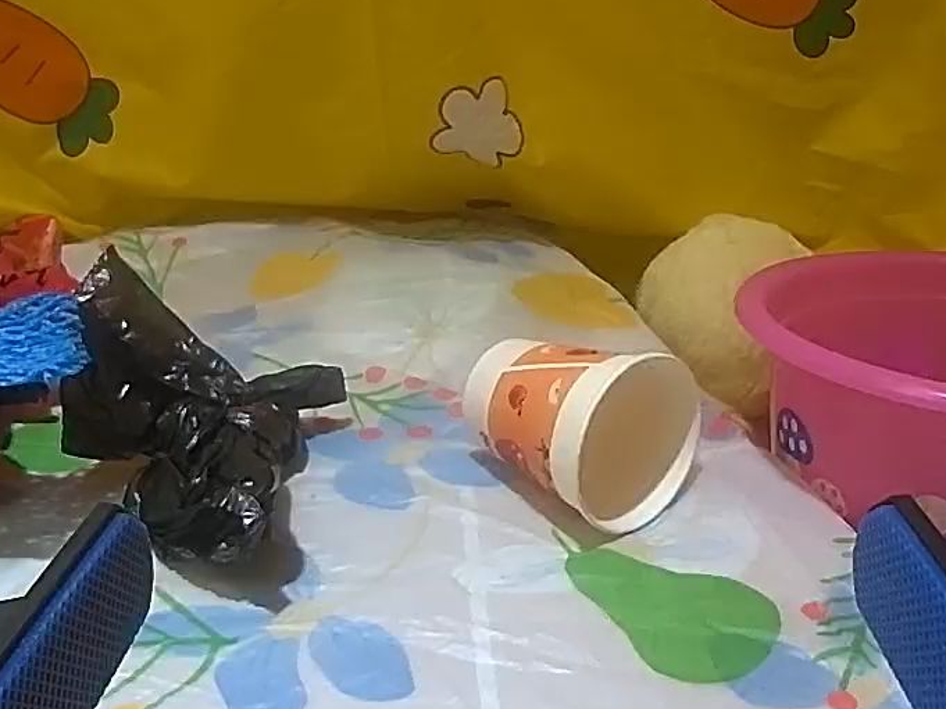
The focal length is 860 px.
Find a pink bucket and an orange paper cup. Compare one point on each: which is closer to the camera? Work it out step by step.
Pink bucket: at (935, 407), depth ≈ 27.1 cm
Orange paper cup: at (588, 425), depth ≈ 30.5 cm
Depths: 27.1 < 30.5
Closer to the camera: pink bucket
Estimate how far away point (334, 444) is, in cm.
38.5
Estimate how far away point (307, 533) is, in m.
0.322
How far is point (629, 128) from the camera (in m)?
0.626
